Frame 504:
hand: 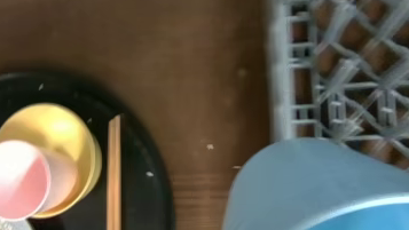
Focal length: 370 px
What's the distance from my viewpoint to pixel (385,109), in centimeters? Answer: 38.4cm
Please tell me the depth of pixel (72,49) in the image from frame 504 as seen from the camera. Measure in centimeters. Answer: 46.5cm
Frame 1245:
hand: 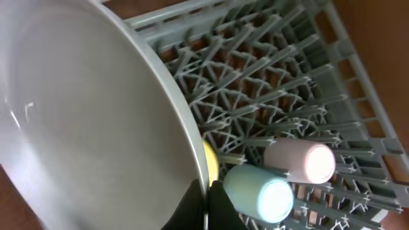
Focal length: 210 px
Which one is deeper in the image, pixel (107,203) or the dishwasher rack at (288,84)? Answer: the dishwasher rack at (288,84)
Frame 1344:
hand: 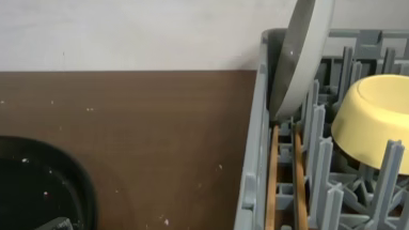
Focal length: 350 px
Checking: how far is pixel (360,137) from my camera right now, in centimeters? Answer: 29.6cm
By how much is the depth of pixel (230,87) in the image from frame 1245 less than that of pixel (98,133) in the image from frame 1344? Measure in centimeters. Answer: 10.5cm
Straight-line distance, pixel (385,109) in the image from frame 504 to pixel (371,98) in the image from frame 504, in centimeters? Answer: 1.8cm
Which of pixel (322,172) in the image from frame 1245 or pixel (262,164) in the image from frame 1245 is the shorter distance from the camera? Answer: pixel (322,172) in the image from frame 1245
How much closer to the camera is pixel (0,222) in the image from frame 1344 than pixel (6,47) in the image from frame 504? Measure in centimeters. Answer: 13.9cm
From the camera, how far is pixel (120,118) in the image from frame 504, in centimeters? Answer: 42.6cm
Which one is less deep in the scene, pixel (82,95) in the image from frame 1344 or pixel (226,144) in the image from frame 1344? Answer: pixel (226,144) in the image from frame 1344
